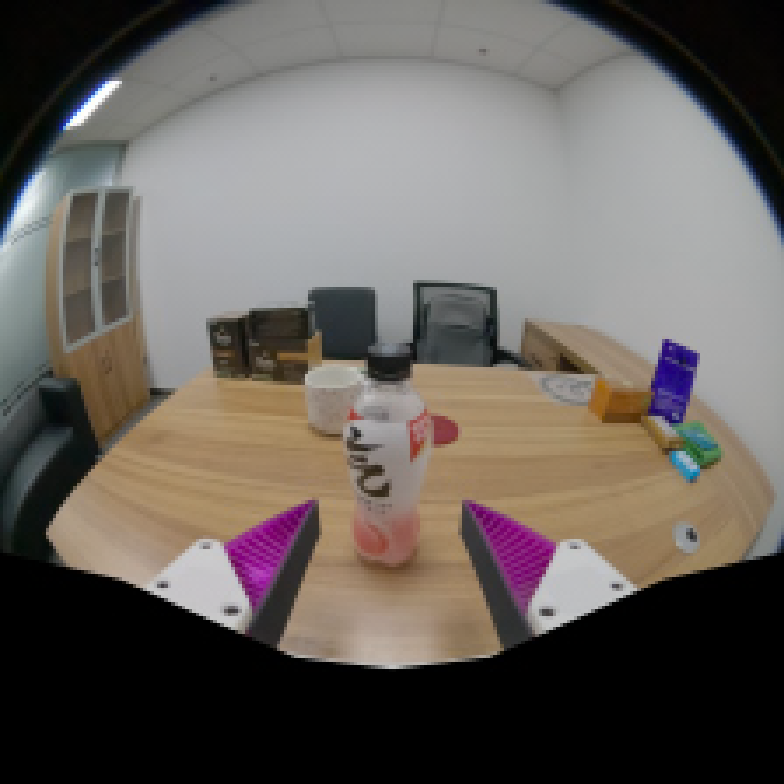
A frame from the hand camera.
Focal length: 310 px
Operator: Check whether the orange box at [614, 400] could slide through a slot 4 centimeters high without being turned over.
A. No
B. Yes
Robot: A
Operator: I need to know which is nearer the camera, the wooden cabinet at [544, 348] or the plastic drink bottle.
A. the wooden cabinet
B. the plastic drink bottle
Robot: B
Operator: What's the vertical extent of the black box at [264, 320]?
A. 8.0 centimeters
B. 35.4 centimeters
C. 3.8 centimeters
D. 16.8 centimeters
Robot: D
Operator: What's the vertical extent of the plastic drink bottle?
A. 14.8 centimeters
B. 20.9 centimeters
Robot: B
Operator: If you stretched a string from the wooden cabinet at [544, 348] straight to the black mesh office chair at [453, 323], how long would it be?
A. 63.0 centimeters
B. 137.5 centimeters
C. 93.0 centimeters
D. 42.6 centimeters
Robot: D
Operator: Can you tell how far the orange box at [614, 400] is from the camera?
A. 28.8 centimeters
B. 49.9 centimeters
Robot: B
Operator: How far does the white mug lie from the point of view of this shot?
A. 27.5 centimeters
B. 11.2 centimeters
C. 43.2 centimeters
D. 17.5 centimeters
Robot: C
